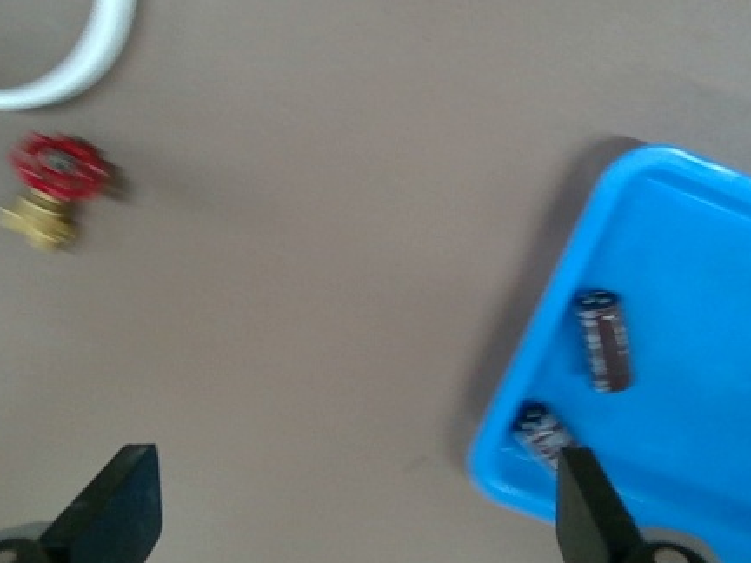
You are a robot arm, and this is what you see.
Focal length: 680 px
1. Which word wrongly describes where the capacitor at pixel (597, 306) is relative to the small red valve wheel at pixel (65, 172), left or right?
left
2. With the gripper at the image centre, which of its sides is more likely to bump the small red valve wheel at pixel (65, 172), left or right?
left
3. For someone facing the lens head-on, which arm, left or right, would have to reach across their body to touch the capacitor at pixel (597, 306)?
right
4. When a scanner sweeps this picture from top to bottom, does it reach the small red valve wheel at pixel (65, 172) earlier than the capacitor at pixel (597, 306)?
yes
